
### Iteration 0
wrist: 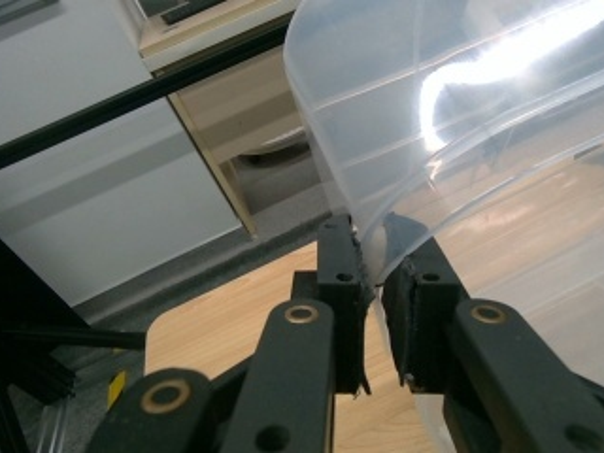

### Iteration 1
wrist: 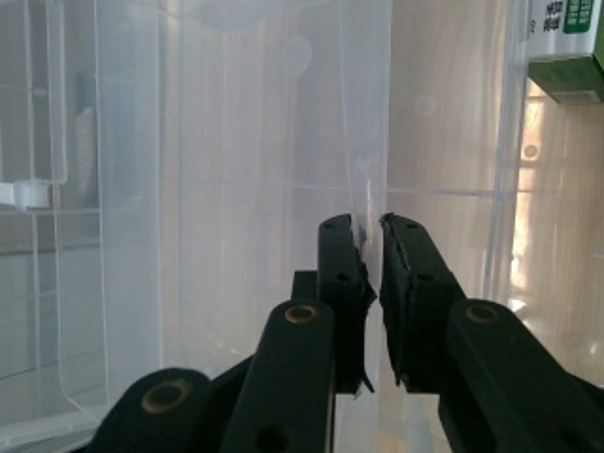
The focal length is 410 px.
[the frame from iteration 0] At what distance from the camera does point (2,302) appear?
1.19 m
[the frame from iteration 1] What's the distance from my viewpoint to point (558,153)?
0.22 m
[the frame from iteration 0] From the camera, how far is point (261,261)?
1.43 m
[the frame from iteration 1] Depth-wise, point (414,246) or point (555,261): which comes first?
point (414,246)
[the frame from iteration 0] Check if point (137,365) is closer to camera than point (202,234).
yes
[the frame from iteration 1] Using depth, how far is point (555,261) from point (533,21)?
0.14 m
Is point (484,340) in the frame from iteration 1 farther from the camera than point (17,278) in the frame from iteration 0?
no
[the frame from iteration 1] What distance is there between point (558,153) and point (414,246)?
0.19 m
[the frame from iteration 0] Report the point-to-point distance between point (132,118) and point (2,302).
0.64 m
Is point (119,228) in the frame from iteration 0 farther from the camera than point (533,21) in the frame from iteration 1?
yes
